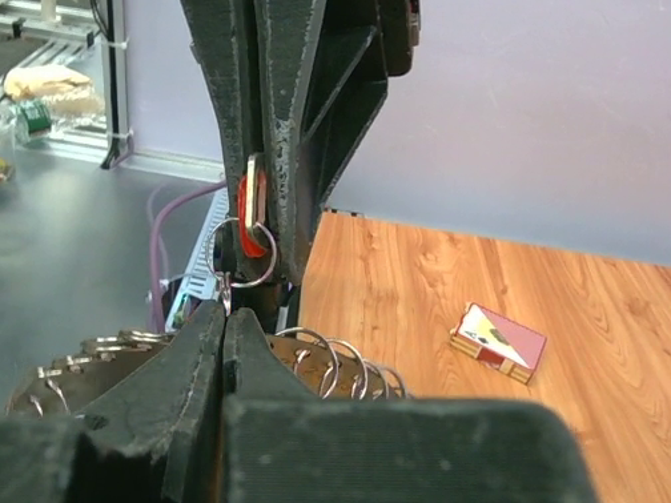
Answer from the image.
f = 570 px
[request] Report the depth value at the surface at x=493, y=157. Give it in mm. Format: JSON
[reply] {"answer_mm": 847}
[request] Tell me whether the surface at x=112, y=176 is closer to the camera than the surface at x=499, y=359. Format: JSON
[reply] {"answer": false}
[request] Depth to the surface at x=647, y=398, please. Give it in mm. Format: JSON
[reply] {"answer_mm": 668}
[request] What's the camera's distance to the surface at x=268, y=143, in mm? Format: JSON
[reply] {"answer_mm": 144}
